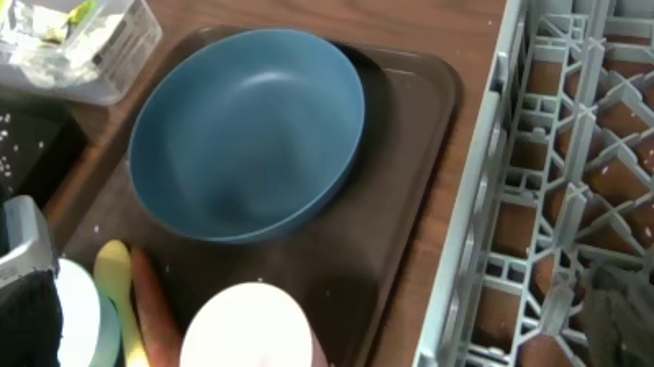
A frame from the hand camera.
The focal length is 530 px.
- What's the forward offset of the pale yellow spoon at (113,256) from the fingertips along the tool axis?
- 280 mm.
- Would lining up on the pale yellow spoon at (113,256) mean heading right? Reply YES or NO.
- NO
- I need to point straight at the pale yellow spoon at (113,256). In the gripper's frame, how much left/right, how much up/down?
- Left by 165 mm / down by 214 mm.
